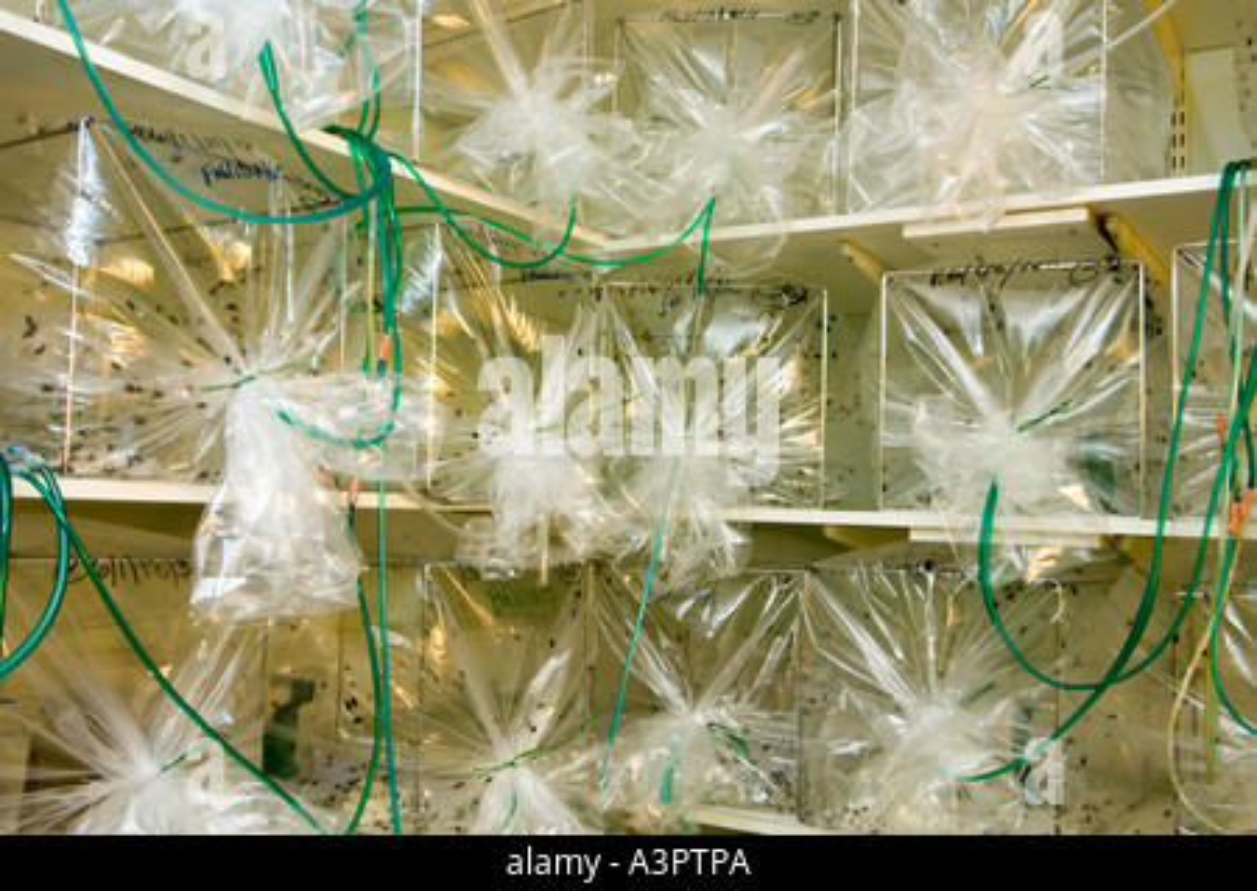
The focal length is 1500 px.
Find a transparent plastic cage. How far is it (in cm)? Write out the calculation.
Location: (953, 691)
Edges: (800, 730), (1113, 652)
Span in pixels = sqrt((1113 - 800)^2 + (730 - 652)^2) = 323 px
Actual span: about 34.6 cm
Depth = focal length * actual span / span in pixels = 1500 * 34.6 / 323 = 160.7 cm
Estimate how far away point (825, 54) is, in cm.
172.9
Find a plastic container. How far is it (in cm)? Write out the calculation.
Location: (1012, 389)
Edges: (881, 392), (1143, 386)
Span in pixels = sqrt((1143 - 881)^2 + (392 - 386)^2) = 262 px
Actual span: about 27.3 cm
Depth = focal length * actual span / span in pixels = 1500 * 27.3 / 262 = 156.3 cm
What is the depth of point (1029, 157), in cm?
155.8
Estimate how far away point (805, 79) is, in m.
1.72
